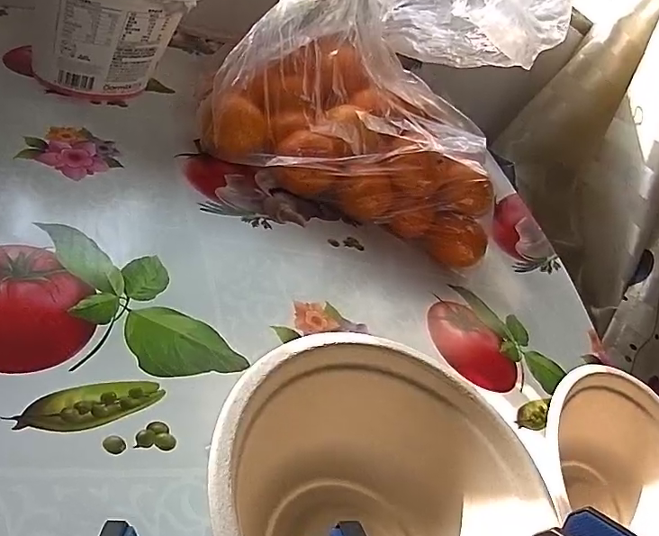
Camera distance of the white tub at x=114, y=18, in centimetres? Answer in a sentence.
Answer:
The depth of the white tub at x=114, y=18 is 29.9 cm.
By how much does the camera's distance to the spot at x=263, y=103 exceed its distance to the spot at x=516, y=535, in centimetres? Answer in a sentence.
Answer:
Taking the spot at x=516, y=535 as the reference, the spot at x=263, y=103 is farther away by 15.7 cm.
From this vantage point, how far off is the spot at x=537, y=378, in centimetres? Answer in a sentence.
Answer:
Relative to the camera, the spot at x=537, y=378 sits at a depth of 33.3 cm.
